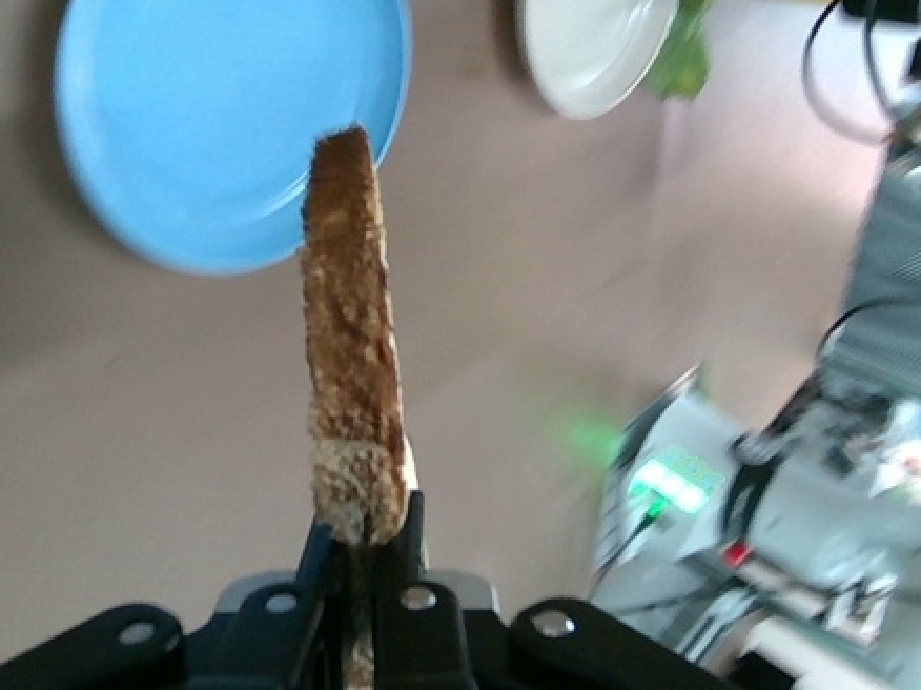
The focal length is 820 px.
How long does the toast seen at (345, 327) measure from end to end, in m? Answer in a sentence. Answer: Lengthwise, the toast seen at (345, 327) comes in at around 0.075 m.
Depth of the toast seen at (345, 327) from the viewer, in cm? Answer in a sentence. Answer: From where the picture was taken, the toast seen at (345, 327) is about 12.8 cm away.
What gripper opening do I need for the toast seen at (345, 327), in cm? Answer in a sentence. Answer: A gripper closing on the toast seen at (345, 327) needs an opening of about 1.4 cm.
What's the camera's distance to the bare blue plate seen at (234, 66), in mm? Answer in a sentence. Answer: The range from the camera to the bare blue plate seen at (234, 66) is 415 mm.
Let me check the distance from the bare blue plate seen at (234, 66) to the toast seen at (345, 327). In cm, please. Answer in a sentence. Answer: The straight-line distance between the bare blue plate seen at (234, 66) and the toast seen at (345, 327) is 31.4 cm.
